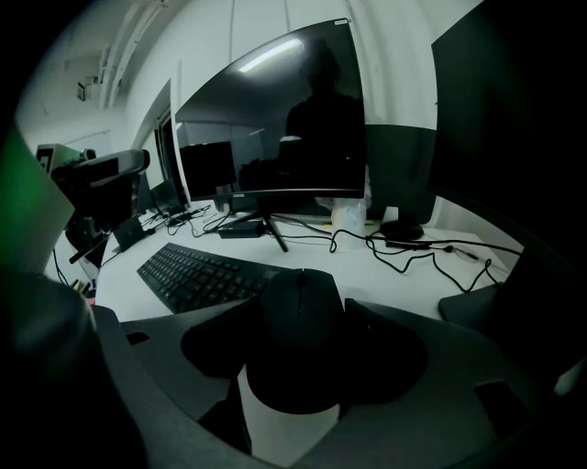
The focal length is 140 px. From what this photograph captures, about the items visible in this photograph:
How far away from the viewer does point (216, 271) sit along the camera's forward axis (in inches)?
8.44

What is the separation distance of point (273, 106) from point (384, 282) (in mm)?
376

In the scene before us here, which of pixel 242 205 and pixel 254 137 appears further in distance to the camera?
pixel 242 205

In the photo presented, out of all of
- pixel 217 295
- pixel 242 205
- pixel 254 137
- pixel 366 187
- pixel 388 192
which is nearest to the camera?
pixel 217 295

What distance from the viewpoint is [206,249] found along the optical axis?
0.33 meters

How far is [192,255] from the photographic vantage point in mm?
261

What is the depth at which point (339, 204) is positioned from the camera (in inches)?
10.85

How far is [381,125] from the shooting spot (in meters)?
0.24

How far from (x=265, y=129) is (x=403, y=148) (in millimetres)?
305

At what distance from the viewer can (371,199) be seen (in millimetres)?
330

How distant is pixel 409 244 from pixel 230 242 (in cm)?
43.1

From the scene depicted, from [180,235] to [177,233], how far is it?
0.172 feet

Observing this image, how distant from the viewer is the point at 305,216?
17.13 inches

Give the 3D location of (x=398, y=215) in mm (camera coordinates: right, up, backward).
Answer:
(258, 44, -313)

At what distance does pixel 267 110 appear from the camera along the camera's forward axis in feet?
0.73

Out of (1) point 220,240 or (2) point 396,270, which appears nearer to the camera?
(2) point 396,270

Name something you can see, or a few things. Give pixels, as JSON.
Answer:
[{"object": "black mouse", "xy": [299, 341]}]

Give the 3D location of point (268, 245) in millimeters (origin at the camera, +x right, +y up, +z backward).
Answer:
(-72, -30, -322)
